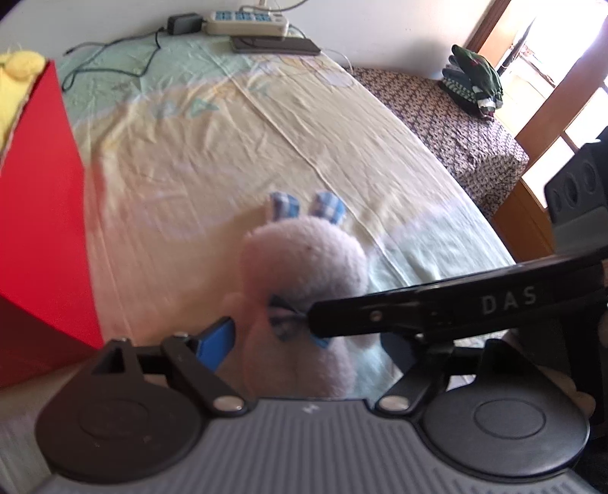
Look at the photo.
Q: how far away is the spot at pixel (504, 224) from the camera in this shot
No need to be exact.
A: 1.21 metres
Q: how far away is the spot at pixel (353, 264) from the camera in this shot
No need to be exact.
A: 0.15 metres
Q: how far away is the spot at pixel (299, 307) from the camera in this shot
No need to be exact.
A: 0.14 metres
